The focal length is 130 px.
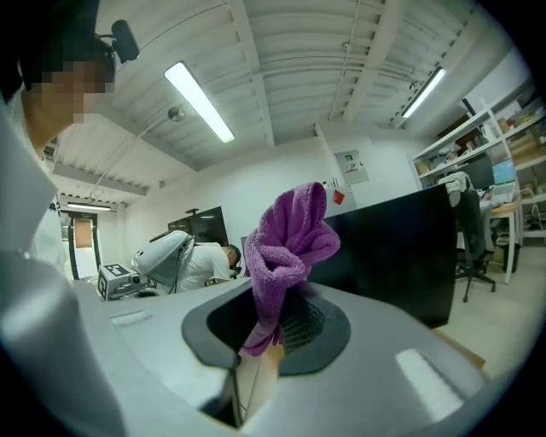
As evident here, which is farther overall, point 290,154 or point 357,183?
point 290,154

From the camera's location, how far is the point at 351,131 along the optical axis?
1.837 meters

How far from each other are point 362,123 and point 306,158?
133.6 cm

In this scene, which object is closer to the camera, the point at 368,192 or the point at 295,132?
the point at 368,192

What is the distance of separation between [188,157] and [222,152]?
0.642 m

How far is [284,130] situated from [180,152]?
188.0 centimetres

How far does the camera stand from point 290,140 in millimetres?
2182

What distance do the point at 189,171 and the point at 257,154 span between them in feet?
4.766

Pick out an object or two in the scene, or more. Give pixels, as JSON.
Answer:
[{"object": "purple cloth", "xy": [286, 248]}]

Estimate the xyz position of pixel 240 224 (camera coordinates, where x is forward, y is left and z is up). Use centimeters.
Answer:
(212.8, 56.7, -15.5)

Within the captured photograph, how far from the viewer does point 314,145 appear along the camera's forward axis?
2.124 m

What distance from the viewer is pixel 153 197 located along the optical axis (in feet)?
7.910

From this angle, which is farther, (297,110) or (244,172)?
(244,172)

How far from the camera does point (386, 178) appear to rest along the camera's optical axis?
1.725 m

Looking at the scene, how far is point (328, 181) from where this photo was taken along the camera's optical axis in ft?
6.702

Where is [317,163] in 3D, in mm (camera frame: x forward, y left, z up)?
(2089, -765, 895)

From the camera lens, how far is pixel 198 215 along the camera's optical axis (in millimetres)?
1877

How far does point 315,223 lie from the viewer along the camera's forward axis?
9.8 cm
